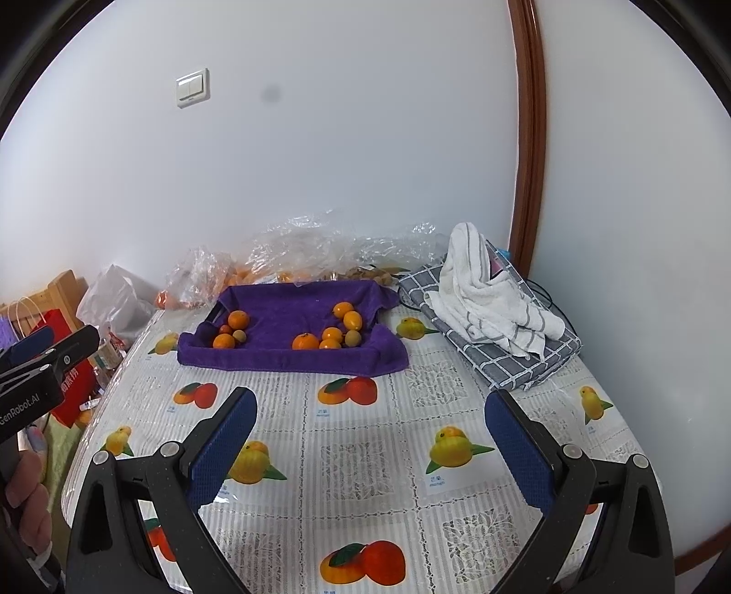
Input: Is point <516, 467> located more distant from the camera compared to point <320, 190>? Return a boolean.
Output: false
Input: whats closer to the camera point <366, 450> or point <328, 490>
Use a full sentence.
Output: Of point <366, 450> and point <328, 490>, nearest the camera position is point <328, 490>.
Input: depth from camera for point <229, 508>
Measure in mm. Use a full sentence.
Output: Along the camera's viewing axis, point <229, 508> is 230 mm out.
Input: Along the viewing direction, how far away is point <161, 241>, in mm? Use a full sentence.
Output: The image puts point <161, 241> at a depth of 592 mm.
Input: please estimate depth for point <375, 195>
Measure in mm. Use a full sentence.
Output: The range from the camera to point <375, 195> is 606 mm.
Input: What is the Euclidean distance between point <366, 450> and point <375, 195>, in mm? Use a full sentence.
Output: Going straight from point <366, 450> to point <375, 195> covers 523 mm.
